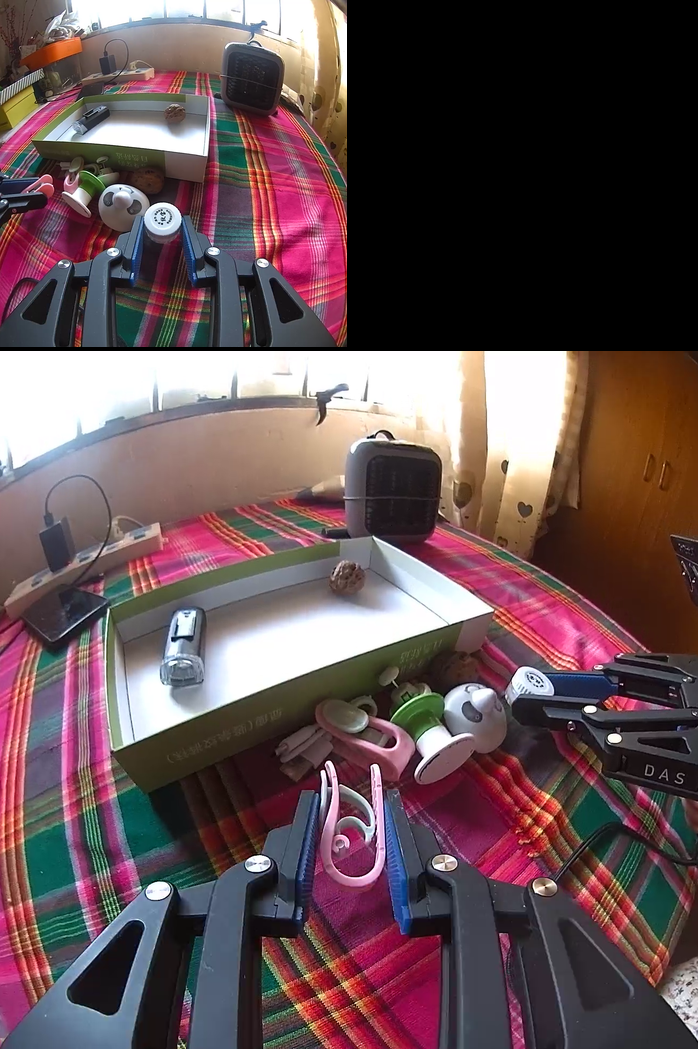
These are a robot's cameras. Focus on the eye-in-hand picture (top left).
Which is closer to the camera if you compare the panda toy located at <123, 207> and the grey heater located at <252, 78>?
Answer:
The panda toy is closer to the camera.
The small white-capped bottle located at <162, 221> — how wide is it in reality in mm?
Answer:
Probably around 26 mm.
